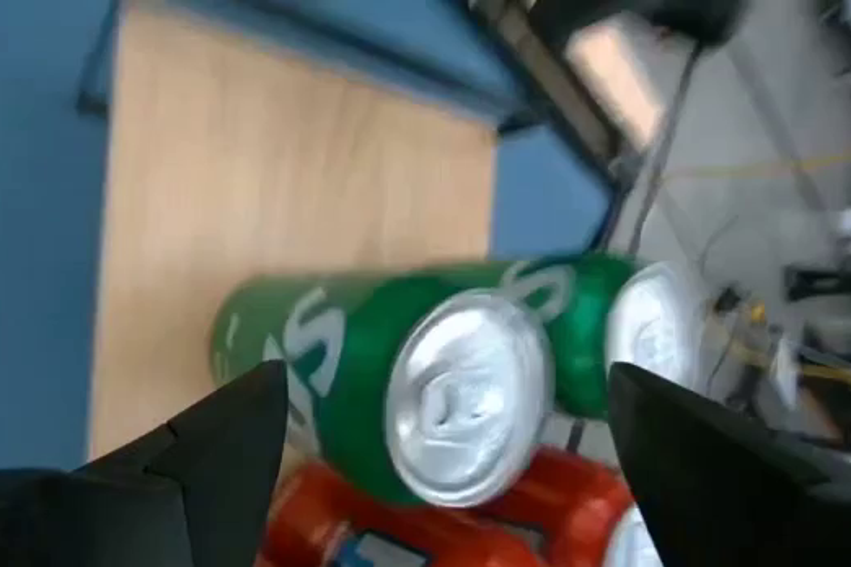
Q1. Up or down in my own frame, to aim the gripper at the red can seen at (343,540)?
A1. down

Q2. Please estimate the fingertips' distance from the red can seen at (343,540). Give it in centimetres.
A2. 10.6 centimeters

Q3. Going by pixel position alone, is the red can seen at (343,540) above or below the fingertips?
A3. below

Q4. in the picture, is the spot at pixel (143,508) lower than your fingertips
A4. yes

